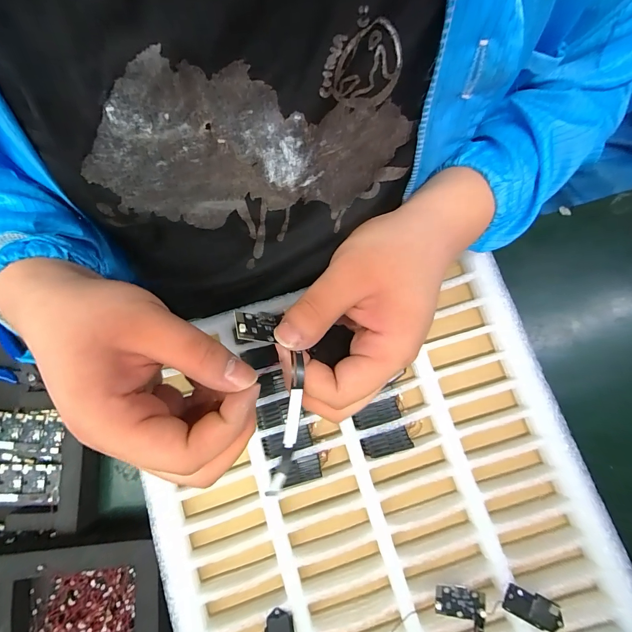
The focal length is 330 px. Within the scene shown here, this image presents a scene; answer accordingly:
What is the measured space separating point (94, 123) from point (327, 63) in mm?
126

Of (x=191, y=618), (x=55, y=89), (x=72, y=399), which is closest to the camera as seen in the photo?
(x=72, y=399)

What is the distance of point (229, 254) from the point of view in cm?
28.1

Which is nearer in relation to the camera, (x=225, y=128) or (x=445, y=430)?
(x=225, y=128)

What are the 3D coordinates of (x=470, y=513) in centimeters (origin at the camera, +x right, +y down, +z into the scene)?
(12.4, 16.0, 27.3)

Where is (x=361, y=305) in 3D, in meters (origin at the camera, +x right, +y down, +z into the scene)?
(0.024, -0.006, 0.181)

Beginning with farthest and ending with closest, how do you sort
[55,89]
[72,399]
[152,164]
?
[152,164] → [55,89] → [72,399]

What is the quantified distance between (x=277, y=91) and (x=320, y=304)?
0.370 ft

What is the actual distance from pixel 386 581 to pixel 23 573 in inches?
11.82

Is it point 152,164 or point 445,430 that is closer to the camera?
point 152,164

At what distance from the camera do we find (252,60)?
15.7cm

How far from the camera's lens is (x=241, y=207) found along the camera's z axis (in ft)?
0.757

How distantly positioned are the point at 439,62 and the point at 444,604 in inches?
13.78

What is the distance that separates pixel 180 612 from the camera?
24.0 centimetres

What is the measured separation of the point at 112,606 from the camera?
27.6 centimetres

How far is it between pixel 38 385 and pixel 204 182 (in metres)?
0.305

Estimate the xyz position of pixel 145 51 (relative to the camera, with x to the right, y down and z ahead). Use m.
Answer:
(-0.078, -0.121, 0.148)

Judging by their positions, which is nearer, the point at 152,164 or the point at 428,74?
the point at 428,74

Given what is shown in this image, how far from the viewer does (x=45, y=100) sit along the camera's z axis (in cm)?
15.8

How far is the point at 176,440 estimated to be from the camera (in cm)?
14.0

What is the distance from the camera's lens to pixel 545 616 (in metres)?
0.252

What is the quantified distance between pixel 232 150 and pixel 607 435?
59.0cm

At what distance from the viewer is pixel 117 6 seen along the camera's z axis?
0.440ft
